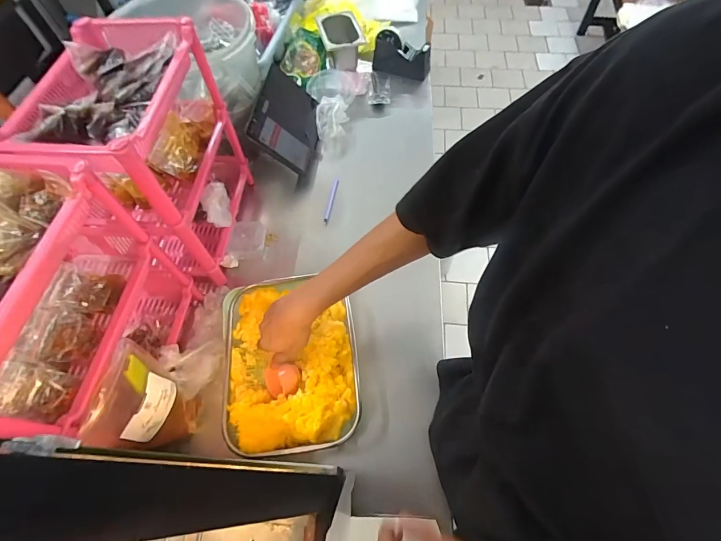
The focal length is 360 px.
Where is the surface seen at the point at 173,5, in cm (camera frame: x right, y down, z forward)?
(-44.9, -63.3, 87.1)

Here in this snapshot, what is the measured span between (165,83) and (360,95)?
0.582 m

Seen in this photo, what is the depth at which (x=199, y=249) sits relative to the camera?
0.689 metres

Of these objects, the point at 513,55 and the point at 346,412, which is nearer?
the point at 346,412

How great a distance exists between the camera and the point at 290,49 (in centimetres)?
101.2

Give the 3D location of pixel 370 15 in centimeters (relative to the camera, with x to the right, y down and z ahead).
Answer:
(3.3, -83.0, 118.5)

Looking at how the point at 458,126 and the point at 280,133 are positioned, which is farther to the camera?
the point at 458,126

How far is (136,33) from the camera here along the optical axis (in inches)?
23.61

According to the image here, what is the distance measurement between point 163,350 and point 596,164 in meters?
0.639

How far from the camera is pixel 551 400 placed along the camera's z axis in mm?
284

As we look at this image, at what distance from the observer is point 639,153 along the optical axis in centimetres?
20.2

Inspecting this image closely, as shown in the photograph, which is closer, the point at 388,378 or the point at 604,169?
the point at 604,169

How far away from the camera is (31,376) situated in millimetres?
435

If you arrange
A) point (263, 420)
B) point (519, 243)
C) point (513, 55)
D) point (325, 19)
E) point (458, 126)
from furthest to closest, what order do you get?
point (513, 55)
point (458, 126)
point (325, 19)
point (263, 420)
point (519, 243)

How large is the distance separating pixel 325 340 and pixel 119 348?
0.288 meters

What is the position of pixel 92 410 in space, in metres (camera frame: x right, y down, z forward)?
(-0.322, 0.168, 0.438)

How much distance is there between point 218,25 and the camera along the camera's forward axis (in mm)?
841

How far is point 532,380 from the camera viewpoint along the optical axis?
0.990 ft

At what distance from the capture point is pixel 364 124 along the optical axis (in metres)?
0.925

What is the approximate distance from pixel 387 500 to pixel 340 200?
676mm

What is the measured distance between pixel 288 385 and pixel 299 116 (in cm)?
63.9

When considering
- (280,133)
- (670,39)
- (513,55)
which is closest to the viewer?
(670,39)

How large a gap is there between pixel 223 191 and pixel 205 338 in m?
0.265
